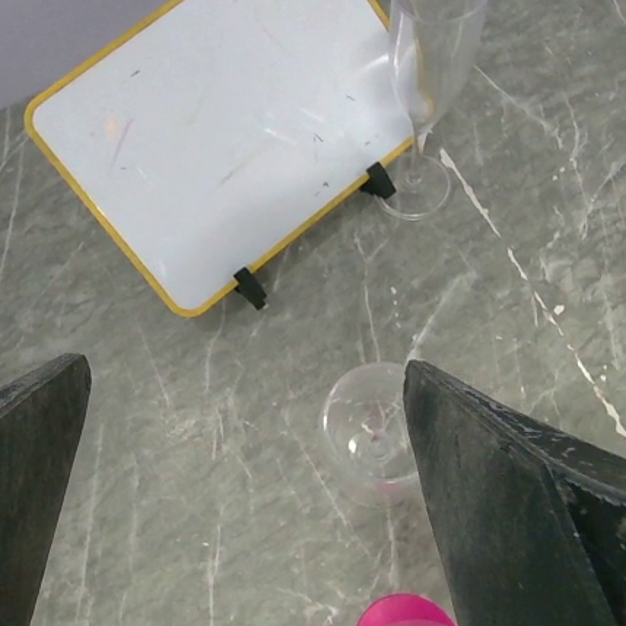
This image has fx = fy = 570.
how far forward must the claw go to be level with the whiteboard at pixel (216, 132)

around 0.323m

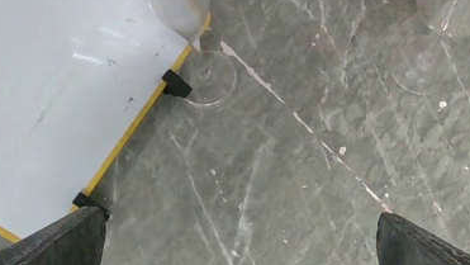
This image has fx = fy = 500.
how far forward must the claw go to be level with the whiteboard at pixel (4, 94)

around 0.241m

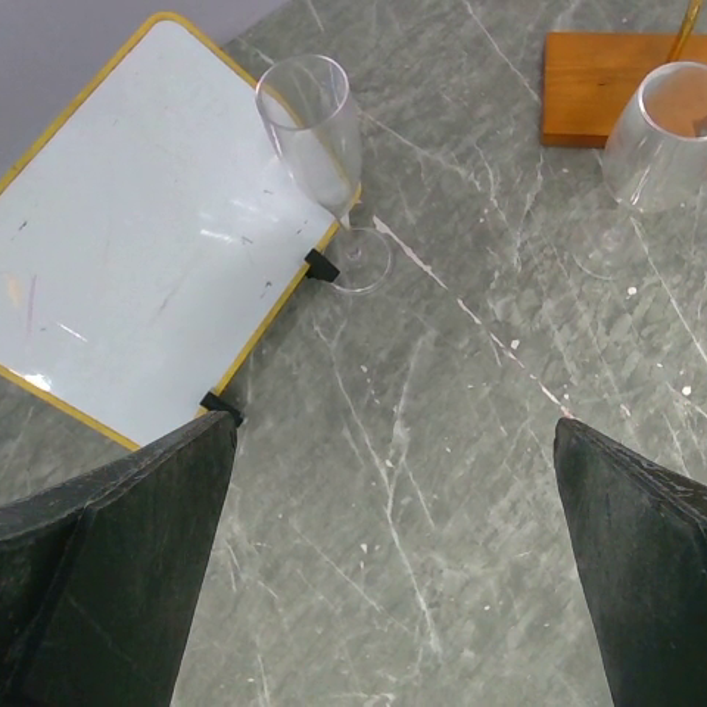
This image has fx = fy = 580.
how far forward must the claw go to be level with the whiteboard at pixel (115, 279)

around 0.240m

